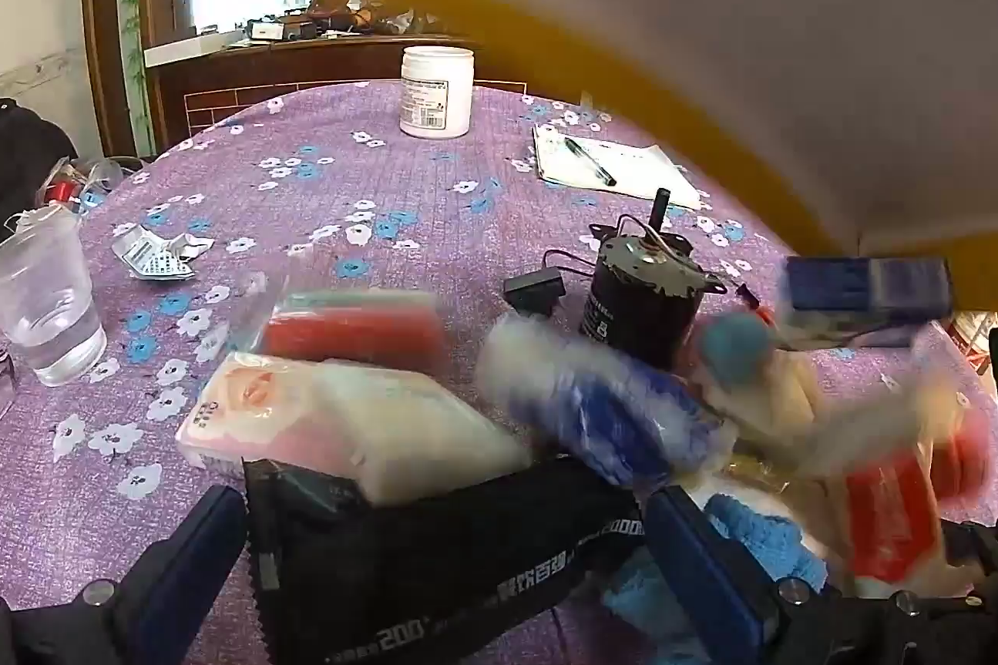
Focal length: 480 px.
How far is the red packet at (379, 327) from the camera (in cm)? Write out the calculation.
Physical span ≈ 9.0 cm
Opposite edges: (269, 317), (445, 333)
Span in the image = √((445 − 269)² + (333 − 317)²) = 177 px
Depth = focal length × physical span / span in the image = 480 × 9.0 / 177 = 24.4 cm
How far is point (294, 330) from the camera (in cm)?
22.6
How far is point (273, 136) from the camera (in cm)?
50.3
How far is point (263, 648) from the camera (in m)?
0.123
